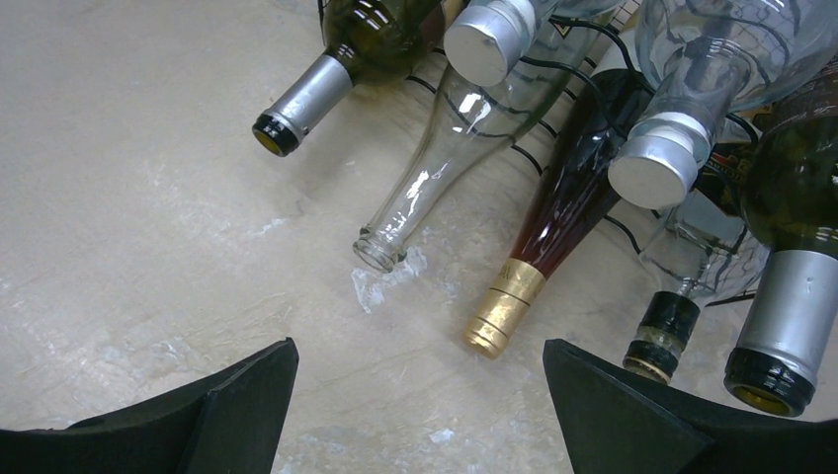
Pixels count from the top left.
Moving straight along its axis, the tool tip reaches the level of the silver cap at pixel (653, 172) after seven centimetres.
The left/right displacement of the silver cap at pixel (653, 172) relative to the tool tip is ten centimetres right.
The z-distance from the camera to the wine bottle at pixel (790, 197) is twenty centimetres.
